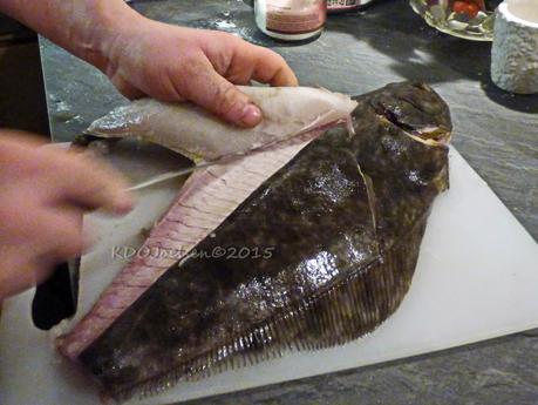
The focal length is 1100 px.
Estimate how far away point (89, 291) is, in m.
0.976
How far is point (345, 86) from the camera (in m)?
1.306
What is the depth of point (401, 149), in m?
1.046
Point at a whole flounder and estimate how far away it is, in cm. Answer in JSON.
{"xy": [292, 255], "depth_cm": 93.6}
